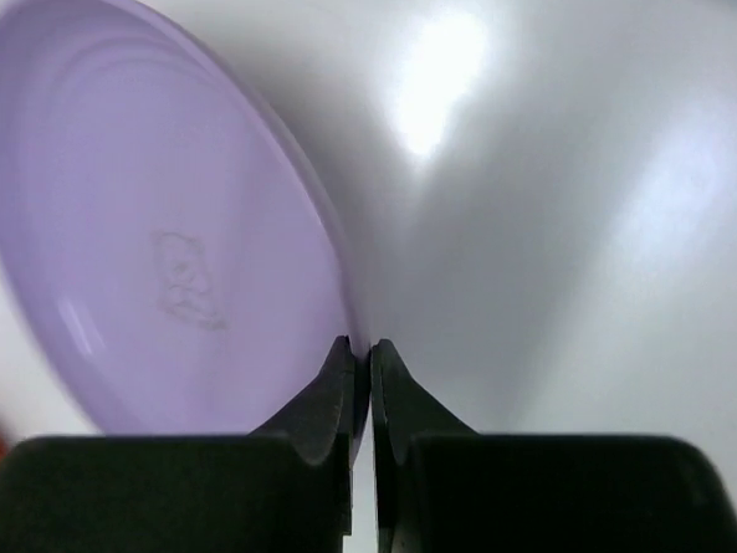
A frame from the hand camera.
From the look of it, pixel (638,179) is 17.4cm from the camera.
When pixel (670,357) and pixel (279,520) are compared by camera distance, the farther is pixel (670,357).
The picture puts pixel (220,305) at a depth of 18.4cm.
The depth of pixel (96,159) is 18.4cm.
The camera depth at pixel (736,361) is 18.4cm.
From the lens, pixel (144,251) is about 19.3cm away.
